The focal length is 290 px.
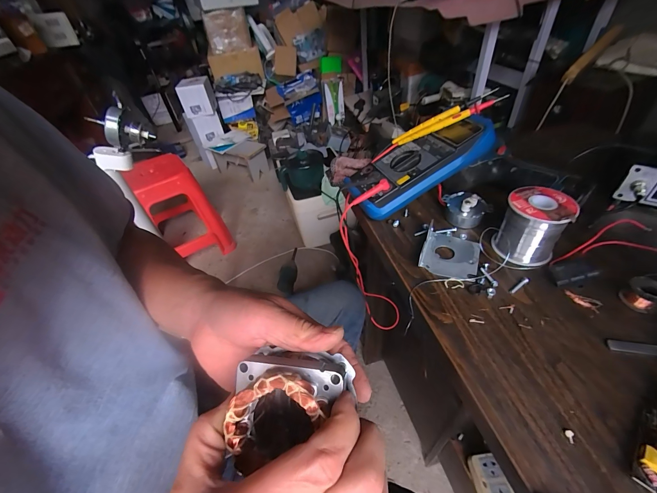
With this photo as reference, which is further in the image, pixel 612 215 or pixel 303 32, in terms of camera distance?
pixel 303 32

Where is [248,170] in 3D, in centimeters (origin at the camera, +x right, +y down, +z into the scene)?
(-55.5, -53.0, 202.0)

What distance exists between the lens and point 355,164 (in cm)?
46.4

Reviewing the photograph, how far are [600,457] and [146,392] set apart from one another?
1.208 feet

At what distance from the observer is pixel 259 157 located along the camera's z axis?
2.07 m

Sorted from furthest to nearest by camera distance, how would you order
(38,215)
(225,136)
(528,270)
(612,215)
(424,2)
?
1. (225,136)
2. (424,2)
3. (612,215)
4. (528,270)
5. (38,215)

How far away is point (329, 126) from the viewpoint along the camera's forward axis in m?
1.90

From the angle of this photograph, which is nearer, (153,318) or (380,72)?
(153,318)

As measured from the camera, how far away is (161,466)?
0.955ft

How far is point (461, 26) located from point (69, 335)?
1.43 m

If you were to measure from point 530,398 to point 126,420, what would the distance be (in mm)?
345

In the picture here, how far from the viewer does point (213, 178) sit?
2138mm

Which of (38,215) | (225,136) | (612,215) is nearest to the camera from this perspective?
(38,215)

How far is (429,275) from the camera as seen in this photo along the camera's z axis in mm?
331

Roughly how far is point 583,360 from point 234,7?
2905 mm

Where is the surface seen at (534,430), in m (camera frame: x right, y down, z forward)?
(0.155, 0.138, 0.219)

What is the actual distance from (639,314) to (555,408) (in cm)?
14.0

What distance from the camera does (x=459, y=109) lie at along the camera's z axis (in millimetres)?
387

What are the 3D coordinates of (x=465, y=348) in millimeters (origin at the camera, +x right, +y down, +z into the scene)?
(126, 94, 268)

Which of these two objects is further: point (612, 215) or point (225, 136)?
point (225, 136)

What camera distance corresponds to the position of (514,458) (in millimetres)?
209

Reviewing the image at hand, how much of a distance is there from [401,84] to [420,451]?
1.70 meters

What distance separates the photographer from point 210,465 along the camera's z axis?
0.16m
